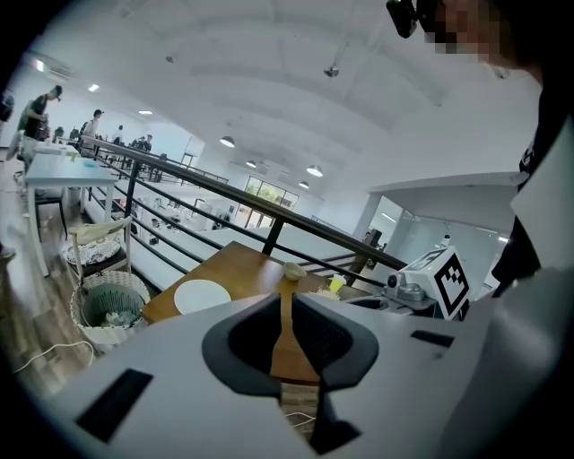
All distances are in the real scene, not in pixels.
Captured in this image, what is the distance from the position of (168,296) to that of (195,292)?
78 millimetres

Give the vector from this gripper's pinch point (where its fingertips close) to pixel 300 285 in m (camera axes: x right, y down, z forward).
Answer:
(0.058, 0.225, 0.510)

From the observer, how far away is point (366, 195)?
3.161 m

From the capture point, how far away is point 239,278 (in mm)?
490

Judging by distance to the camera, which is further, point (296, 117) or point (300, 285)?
point (296, 117)

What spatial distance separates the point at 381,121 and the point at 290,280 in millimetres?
3968

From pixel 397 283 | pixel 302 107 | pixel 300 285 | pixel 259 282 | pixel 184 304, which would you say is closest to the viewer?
pixel 397 283

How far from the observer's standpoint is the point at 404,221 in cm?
346.3

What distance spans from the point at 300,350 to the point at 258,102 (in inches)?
190.81

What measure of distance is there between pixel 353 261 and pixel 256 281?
2541 millimetres

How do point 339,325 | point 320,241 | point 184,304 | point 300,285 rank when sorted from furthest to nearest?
point 320,241
point 300,285
point 184,304
point 339,325

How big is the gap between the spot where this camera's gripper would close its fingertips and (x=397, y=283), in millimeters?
167

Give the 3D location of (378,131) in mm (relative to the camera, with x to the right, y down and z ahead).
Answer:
(2321, -2446, 2620)

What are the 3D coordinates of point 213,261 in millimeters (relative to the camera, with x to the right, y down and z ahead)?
(-298, 137, 505)

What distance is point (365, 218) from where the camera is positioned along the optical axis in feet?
11.000

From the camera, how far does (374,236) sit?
230.1 cm

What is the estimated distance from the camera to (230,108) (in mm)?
3373

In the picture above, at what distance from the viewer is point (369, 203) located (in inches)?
128.56

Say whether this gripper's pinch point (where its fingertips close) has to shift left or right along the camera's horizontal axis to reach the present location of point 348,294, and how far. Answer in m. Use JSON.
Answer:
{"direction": "right", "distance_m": 0.351}

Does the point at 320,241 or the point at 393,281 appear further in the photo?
the point at 320,241

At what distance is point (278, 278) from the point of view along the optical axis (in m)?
0.605

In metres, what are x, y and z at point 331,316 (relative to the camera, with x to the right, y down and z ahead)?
(0.024, 0.048, 0.063)

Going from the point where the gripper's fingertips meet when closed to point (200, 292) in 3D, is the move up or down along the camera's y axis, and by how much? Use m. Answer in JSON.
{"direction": "down", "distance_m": 0.134}

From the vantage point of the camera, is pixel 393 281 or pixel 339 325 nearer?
pixel 339 325

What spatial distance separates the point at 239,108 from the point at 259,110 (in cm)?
75.3

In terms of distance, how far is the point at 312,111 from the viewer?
2.885 metres

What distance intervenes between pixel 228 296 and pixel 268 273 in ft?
0.833
